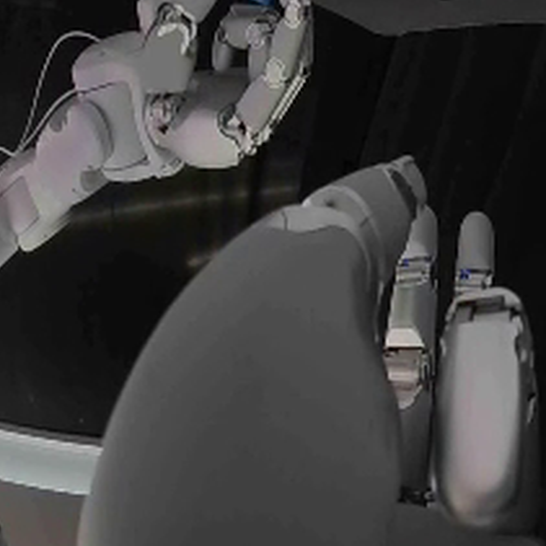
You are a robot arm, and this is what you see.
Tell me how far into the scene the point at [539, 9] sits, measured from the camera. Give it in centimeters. The camera is 21.7 cm from the point at [539, 9].
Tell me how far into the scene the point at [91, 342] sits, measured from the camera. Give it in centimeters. The camera is 127.2 cm from the point at [91, 342].
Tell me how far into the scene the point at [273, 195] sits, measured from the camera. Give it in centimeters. The camera is 114.8 cm from the point at [273, 195].
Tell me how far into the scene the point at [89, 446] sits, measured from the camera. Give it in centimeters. The camera is 147.1 cm from the point at [89, 446].
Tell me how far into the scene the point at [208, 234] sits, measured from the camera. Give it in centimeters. The camera is 117.1 cm from the point at [208, 234].
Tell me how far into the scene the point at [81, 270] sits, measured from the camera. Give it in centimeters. The camera is 115.3 cm from the point at [81, 270].
